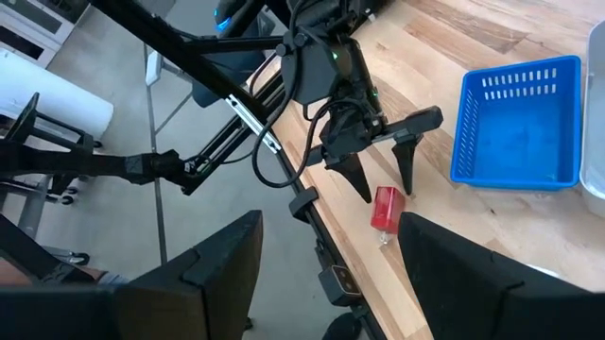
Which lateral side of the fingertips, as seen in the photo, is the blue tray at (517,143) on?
right

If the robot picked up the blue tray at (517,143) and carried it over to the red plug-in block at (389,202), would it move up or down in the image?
down

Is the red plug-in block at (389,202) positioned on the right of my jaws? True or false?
true

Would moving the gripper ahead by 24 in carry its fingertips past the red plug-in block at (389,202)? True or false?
true

